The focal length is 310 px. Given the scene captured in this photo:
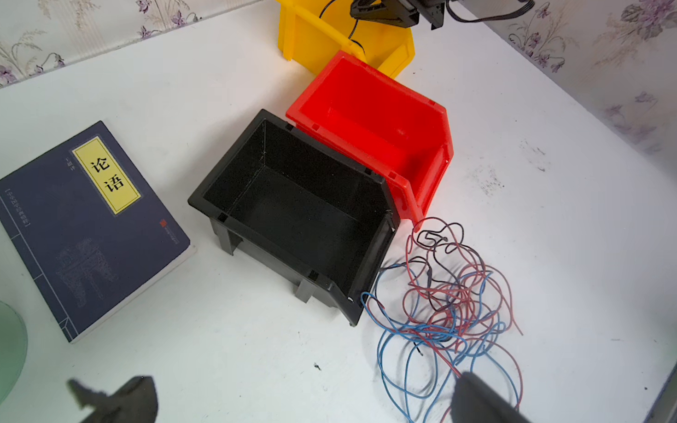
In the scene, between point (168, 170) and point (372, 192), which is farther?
point (168, 170)

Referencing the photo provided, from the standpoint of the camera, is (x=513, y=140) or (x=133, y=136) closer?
(x=133, y=136)

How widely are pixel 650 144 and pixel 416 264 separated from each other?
0.53 m

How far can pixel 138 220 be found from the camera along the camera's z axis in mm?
295

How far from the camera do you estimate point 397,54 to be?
0.44 metres

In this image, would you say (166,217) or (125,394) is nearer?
(125,394)

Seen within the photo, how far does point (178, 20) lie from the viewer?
0.44 meters

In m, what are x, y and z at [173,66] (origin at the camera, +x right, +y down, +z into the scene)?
(-0.225, -0.185, 0.401)

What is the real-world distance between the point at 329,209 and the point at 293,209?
0.04m

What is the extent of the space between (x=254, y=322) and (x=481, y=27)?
1.997ft

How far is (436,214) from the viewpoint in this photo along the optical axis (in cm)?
39.8

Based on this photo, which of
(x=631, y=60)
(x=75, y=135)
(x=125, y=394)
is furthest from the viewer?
(x=631, y=60)

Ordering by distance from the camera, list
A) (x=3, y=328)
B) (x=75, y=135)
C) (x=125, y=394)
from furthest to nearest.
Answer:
(x=75, y=135) → (x=3, y=328) → (x=125, y=394)

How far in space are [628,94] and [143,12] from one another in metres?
0.79

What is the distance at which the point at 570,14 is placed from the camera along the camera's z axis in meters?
0.59

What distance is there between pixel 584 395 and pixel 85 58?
70.4 centimetres

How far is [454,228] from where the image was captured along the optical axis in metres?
0.40

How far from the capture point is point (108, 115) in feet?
1.14

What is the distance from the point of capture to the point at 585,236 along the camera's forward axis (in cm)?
43.7

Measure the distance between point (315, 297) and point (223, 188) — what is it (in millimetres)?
138

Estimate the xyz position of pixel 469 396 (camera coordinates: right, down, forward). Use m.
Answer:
(0.036, 0.048, 0.091)

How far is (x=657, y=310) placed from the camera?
41.4 cm

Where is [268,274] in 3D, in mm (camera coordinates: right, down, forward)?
(-74, 61, 316)
